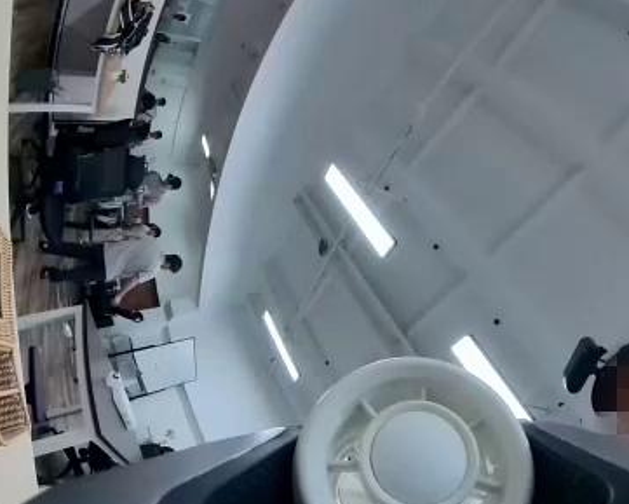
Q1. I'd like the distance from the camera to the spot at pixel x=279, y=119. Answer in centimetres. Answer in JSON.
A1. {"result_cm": 349}

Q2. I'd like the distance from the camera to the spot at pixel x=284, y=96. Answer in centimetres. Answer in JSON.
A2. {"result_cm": 329}

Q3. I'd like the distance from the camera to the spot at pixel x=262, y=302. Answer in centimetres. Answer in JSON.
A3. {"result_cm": 548}

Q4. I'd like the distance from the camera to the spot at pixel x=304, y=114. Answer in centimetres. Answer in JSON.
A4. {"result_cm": 356}

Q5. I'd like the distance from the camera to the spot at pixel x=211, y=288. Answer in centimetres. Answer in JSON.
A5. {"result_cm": 500}

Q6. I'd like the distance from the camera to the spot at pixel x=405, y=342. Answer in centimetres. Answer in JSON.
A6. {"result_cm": 287}

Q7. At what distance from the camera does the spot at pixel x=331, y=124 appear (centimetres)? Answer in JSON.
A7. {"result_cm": 379}

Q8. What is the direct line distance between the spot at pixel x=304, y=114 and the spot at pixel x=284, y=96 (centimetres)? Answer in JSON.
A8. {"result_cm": 37}

